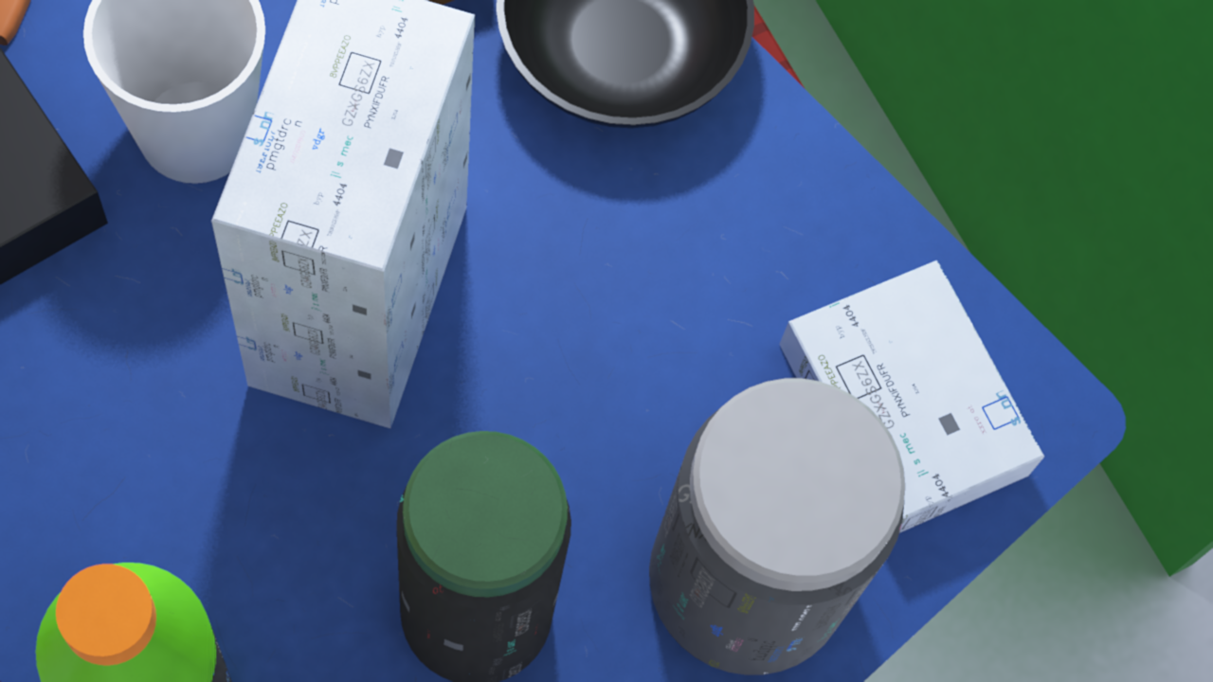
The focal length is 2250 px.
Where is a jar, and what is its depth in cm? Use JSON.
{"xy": [480, 555], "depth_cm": 75.1}
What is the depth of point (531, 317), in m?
0.94
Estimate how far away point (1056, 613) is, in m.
1.59
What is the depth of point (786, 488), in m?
0.78
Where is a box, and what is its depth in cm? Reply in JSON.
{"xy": [920, 387], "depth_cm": 91.4}
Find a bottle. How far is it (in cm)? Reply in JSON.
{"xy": [128, 630], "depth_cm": 71.3}
